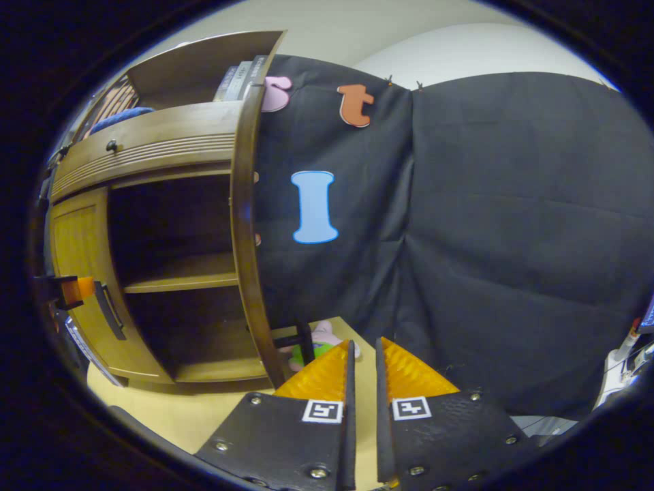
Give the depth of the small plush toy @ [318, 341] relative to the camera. Approx. 50.7 cm.
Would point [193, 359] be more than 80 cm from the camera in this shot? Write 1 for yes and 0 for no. 0
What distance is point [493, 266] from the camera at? Approx. 53.3 cm.
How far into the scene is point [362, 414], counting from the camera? Approx. 32.9 cm.
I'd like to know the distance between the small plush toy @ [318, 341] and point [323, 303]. Approx. 28.6 cm.
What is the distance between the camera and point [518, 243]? Approx. 46.2 cm.
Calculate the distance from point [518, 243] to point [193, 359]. Approx. 97.7 cm.
